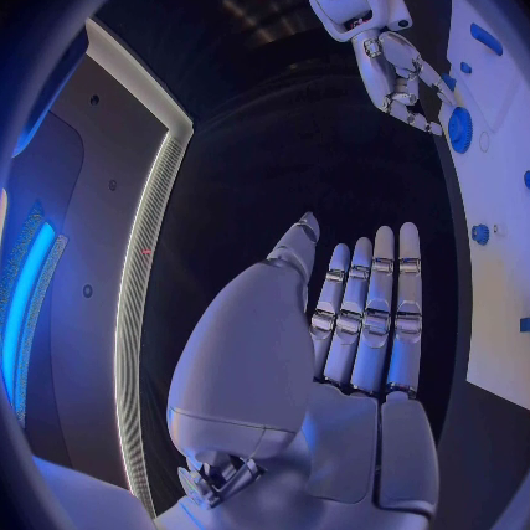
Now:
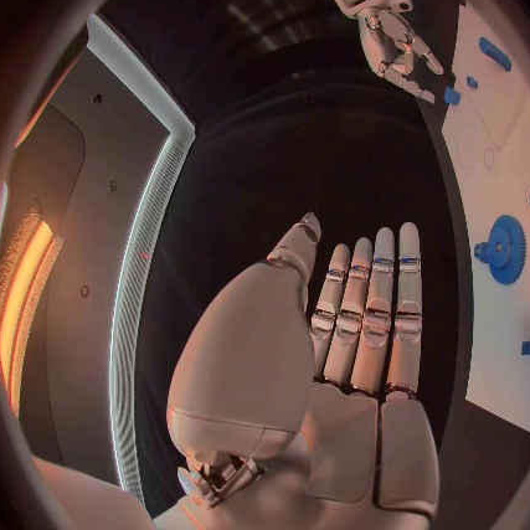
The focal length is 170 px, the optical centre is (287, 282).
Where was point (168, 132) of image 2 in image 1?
[166, 128]
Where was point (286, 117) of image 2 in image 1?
[284, 110]
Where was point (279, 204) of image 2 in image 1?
[279, 197]
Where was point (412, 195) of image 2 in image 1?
[411, 187]
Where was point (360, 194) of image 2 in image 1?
[359, 186]
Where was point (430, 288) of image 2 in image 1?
[429, 279]
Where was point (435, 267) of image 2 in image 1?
[434, 258]
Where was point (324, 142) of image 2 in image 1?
[323, 134]
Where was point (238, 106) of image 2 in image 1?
[236, 100]
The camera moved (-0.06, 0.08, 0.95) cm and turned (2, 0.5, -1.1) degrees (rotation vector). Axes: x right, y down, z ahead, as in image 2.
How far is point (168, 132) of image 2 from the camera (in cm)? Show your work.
In image 1: (166, 128)
Lens distortion: too large to triangulate
Estimated depth: about 118.7 cm
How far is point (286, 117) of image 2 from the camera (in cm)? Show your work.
In image 1: (284, 110)
Lens distortion: small
With the camera's turn undone = (284, 110) rotated by (-2, -0.5, 1.1) degrees = (286, 122)
Shift in y = 122 - 117 = 5 px, too small to triangulate
Estimated depth: about 79.0 cm
